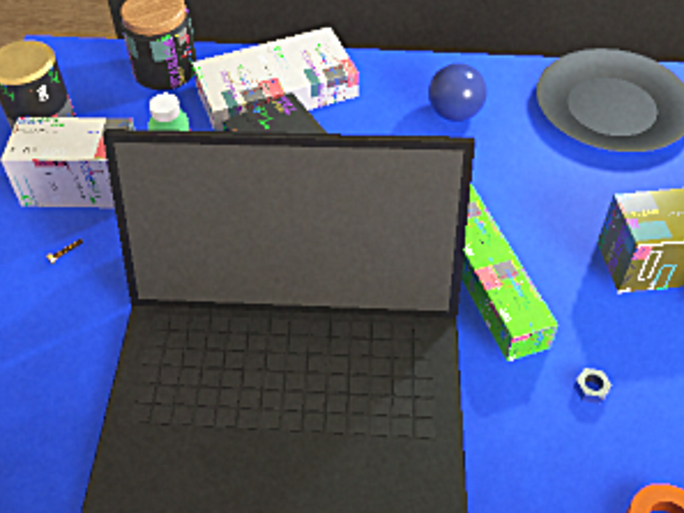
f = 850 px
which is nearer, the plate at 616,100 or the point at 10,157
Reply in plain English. Looks like the point at 10,157.
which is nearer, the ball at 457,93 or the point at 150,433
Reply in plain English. Looks like the point at 150,433.
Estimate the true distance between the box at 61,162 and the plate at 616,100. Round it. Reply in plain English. It comes to 63 cm.
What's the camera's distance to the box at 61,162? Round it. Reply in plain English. I'd say 85 cm.
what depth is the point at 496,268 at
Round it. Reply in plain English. It's 81 cm away.
